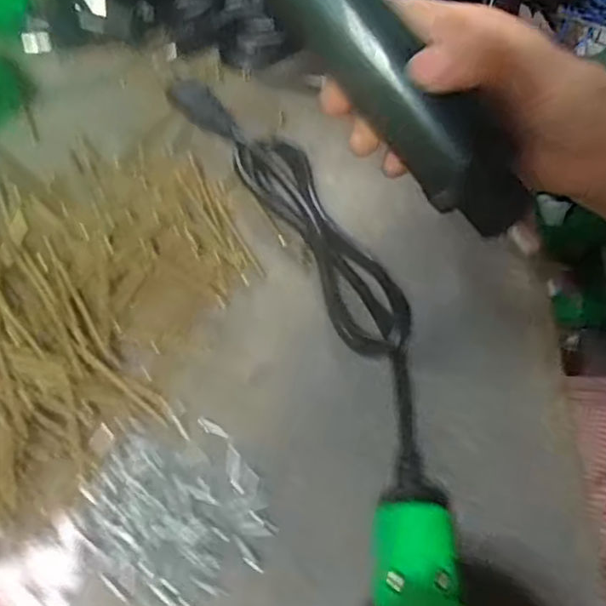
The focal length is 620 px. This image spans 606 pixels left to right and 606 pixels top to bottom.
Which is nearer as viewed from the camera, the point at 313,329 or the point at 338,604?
the point at 338,604

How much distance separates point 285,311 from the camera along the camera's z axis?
1.082 feet

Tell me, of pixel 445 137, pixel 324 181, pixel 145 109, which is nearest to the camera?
pixel 445 137

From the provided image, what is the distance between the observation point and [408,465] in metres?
0.284

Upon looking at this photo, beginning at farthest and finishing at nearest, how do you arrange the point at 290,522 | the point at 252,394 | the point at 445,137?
the point at 252,394, the point at 290,522, the point at 445,137

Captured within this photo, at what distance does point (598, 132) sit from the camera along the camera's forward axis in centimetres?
24.6

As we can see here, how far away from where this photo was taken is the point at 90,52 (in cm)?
43.7

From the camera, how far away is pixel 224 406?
0.310 m

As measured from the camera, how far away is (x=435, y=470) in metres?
0.285

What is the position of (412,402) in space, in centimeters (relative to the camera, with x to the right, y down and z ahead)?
(5.3, 4.7, 29.8)

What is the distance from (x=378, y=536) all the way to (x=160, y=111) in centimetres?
29.1

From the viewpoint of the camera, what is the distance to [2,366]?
311 millimetres

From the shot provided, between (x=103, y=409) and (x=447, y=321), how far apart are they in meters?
0.175

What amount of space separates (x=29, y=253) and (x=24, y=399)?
8.1 centimetres

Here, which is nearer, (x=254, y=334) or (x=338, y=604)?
(x=338, y=604)

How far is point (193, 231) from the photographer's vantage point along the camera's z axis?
349mm

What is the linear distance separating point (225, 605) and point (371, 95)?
220 millimetres

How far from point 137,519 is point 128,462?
0.085ft

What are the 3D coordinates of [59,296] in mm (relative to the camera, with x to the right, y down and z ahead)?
(-125, -4, 328)

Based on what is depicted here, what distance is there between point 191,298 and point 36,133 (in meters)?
0.176

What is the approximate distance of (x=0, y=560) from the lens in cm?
28.1

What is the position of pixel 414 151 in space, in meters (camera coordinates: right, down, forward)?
(0.047, -0.064, 0.253)
